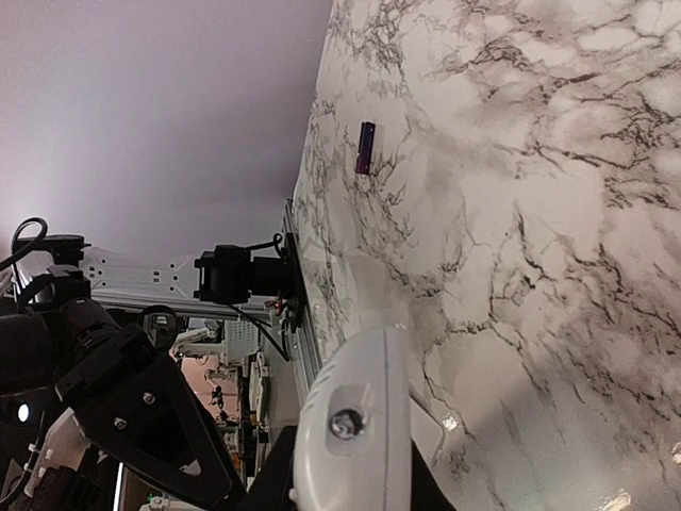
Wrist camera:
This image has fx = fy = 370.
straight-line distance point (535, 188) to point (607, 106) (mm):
41
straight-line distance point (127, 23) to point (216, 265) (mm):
477
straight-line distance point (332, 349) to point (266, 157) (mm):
462
